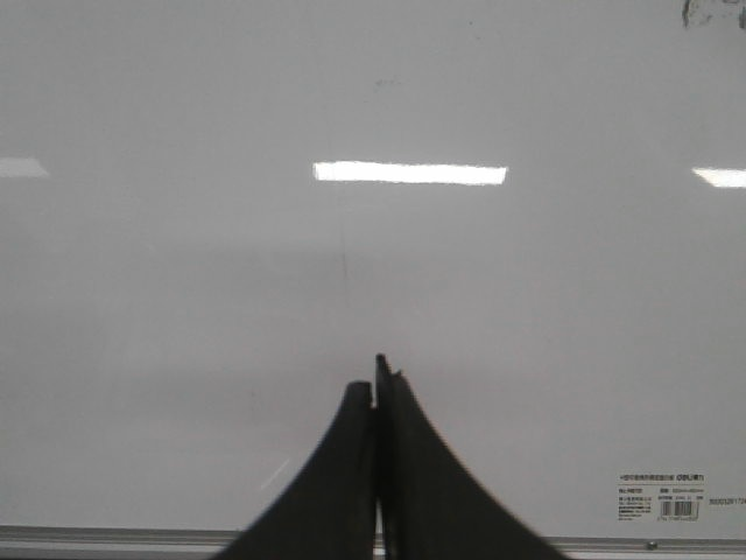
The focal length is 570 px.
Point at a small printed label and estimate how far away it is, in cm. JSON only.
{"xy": [648, 496], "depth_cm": 32.9}
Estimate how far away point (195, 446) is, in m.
0.319
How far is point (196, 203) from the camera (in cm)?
30.6
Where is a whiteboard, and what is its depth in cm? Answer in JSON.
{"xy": [198, 291], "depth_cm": 31.1}
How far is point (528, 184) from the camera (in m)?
0.309
